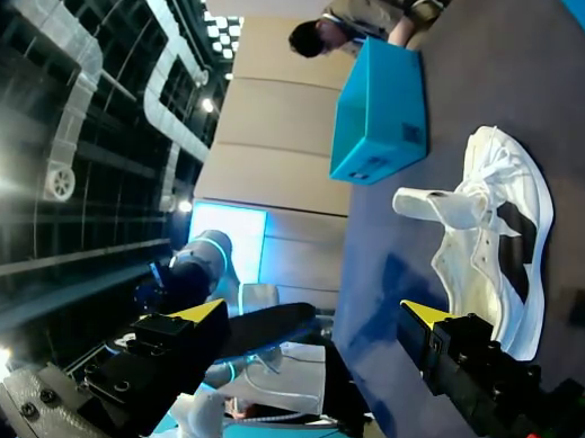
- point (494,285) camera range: 0.4 feet
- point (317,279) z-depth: 7.0 feet
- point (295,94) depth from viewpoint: 7.4 feet
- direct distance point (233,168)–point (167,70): 13.1 feet
